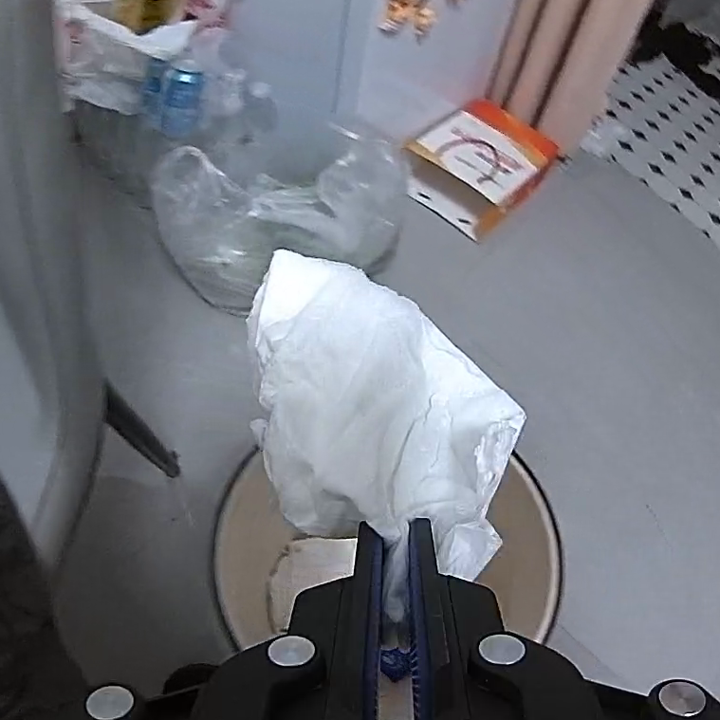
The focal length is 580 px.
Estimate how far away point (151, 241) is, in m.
0.949
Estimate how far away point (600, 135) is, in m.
1.318
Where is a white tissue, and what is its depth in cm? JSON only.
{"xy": [380, 428], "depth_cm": 12.9}
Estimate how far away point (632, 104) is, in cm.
143.4
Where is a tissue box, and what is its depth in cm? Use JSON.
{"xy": [481, 162], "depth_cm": 101.5}
